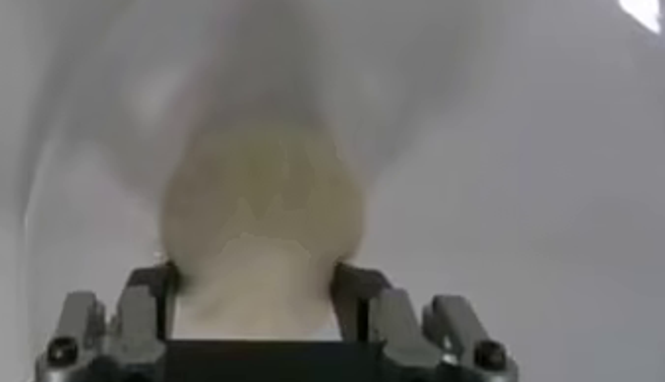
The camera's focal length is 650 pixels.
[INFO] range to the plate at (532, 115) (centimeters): 29.5
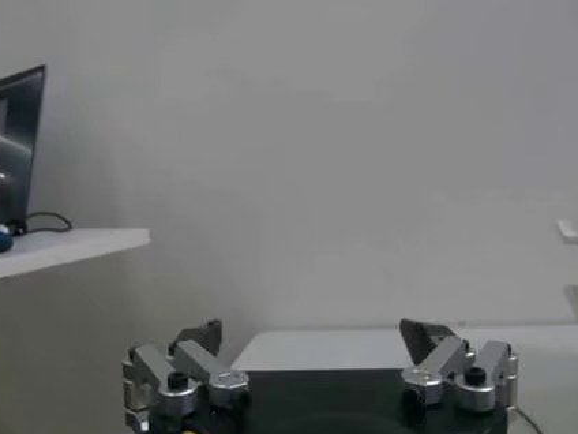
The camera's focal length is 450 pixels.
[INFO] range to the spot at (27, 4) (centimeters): 80.4
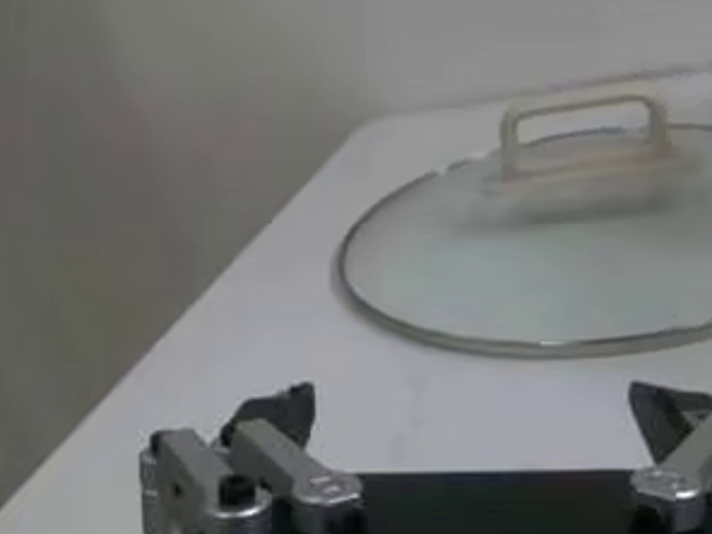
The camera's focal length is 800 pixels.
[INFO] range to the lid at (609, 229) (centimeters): 40.7
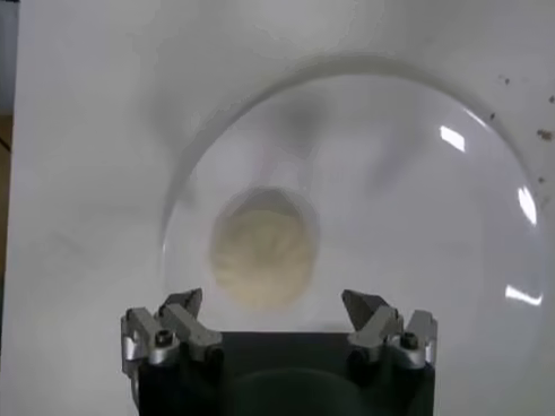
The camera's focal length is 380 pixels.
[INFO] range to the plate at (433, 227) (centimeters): 33.1
